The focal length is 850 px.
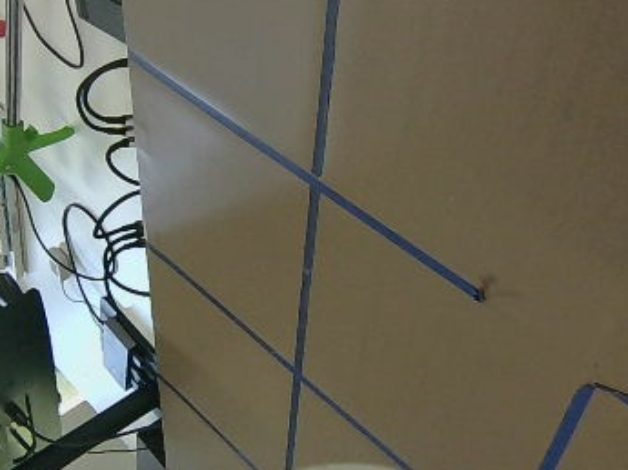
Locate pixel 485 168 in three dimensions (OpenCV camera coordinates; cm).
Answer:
(10.2, -4.0, 51.6)

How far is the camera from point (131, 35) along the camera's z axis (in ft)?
2.410

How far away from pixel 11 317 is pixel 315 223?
56.8 cm

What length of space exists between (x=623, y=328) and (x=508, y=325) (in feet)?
0.275

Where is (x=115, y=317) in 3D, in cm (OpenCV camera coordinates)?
(-30.3, 12.7, 127.6)

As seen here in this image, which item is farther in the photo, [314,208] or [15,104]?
[15,104]

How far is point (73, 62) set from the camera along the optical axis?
1002 mm

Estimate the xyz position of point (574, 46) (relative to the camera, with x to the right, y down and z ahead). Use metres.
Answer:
(0.130, -0.095, 0.435)

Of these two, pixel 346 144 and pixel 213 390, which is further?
pixel 213 390

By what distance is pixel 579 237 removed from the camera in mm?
491

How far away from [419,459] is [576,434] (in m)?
0.184

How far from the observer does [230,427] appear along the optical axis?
3.254 ft

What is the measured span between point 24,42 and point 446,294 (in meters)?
0.737

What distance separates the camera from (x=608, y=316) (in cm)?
50.3

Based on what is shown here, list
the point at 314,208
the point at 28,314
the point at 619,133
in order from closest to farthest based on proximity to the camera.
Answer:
the point at 619,133 < the point at 314,208 < the point at 28,314

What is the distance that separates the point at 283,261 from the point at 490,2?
33.3cm

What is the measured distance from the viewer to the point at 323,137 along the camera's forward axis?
0.613 metres

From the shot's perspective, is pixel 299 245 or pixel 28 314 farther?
pixel 28 314

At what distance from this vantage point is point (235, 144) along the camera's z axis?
0.701 meters

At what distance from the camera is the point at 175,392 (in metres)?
1.070

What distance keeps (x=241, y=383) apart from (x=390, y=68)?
18.88 inches

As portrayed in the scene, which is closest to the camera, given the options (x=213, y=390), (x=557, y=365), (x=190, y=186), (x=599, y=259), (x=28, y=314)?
(x=599, y=259)

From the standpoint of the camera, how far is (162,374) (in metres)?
1.070
